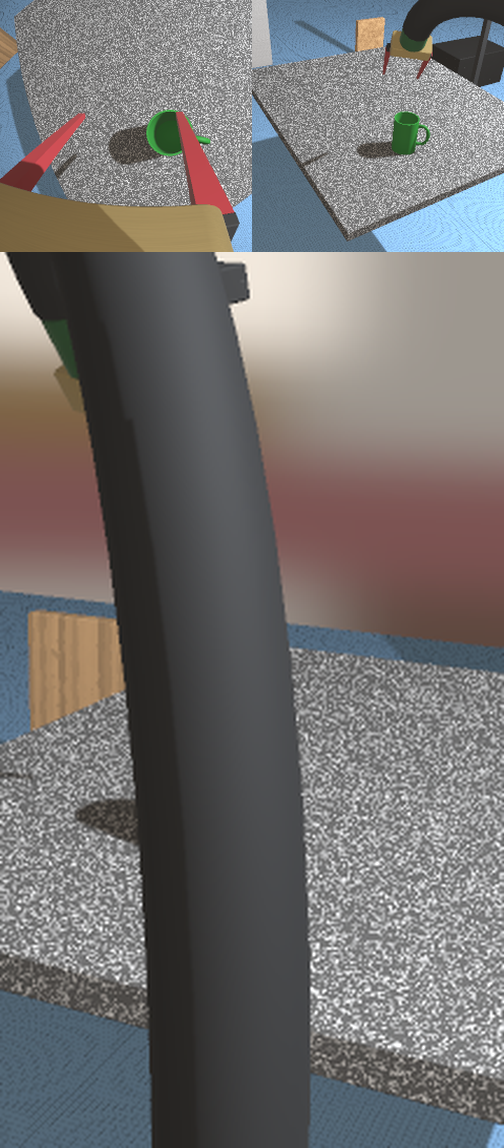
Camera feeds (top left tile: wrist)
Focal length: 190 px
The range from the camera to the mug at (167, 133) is 39 centimetres.
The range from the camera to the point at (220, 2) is 39 centimetres.
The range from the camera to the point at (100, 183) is 43 centimetres.
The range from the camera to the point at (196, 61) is 39 centimetres.
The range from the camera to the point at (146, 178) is 40 centimetres.
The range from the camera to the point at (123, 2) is 47 centimetres.
